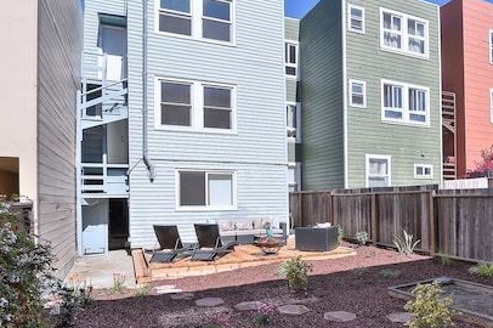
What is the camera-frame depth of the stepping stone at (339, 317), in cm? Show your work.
Opposite edges: (323, 315), (356, 317)
Actual span across the view ≈ 39.7 cm
Span in pixels = sqrt((356 - 323)^2 + (317 - 315)^2) = 33 px
Focal length ≈ 380 px
Depth = focal length * actual span / span in pixels = 380 * 39.7 / 33 = 457.2 cm
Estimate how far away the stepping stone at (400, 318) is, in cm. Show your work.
Opposite edges: (386, 317), (412, 317)
Actual span across the view ≈ 30.6 cm
Span in pixels = 412 - 386 = 26 px
Depth = focal length * actual span / span in pixels = 380 * 30.6 / 26 = 447.2 cm
